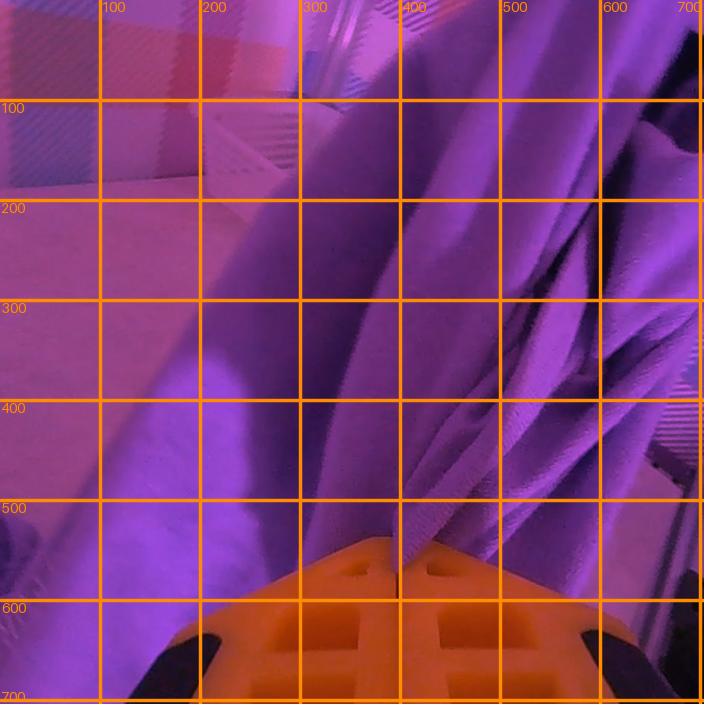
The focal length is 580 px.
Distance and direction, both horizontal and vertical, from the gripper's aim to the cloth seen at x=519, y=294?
right: 1.9 centimeters and up: 4.1 centimeters

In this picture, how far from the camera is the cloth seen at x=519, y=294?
9.0 centimeters

